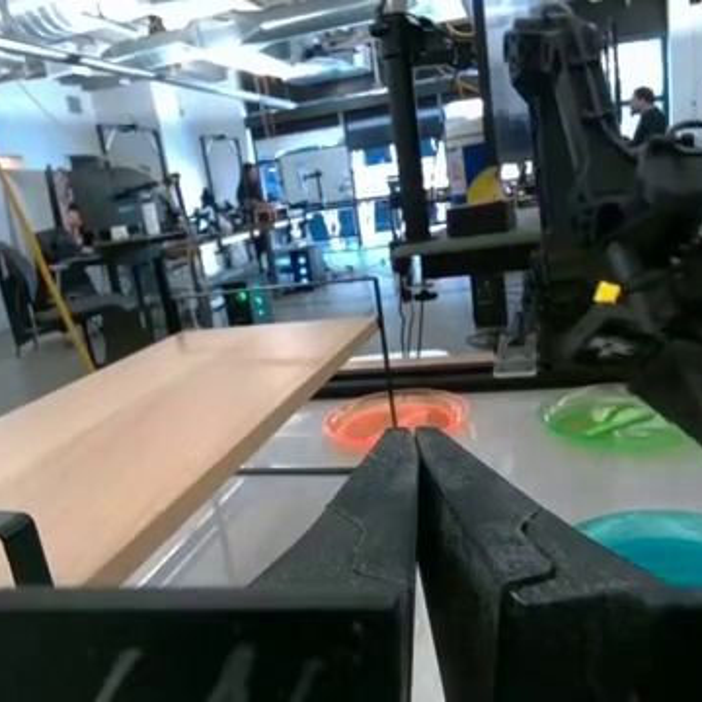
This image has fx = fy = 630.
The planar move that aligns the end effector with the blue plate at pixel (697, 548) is 20.0 cm to the right and 19.0 cm down.
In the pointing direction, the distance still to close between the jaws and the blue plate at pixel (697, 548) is 23.0 cm.
